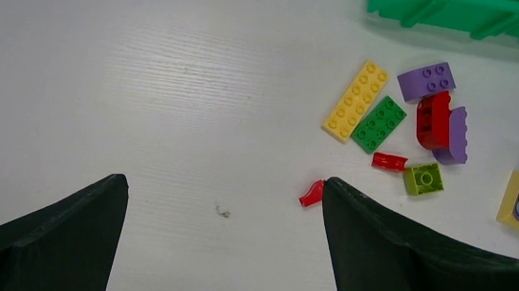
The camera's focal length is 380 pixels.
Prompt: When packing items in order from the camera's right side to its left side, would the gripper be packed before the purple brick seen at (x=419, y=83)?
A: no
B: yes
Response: A: no

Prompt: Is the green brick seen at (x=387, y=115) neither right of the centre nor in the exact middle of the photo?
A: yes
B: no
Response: B: no

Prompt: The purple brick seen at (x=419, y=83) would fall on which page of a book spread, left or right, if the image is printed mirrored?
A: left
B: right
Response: A: left

